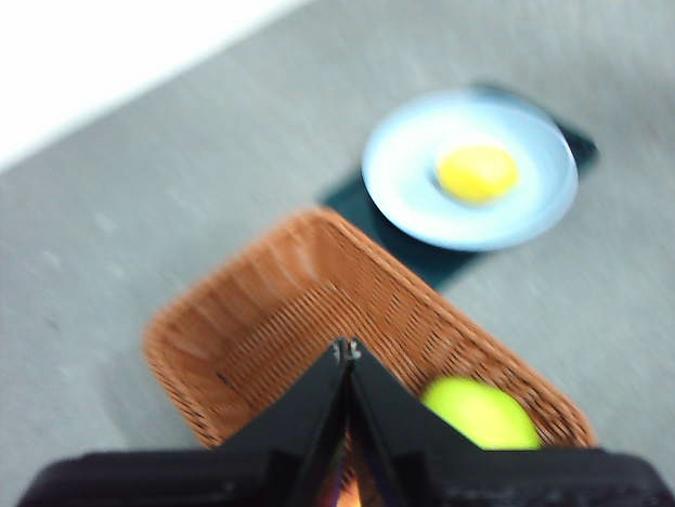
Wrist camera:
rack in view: no
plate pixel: (533,202)
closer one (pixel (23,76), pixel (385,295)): pixel (385,295)
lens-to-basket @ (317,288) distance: 45.9 centimetres
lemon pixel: (478,173)
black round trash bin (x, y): can't see any black round trash bin
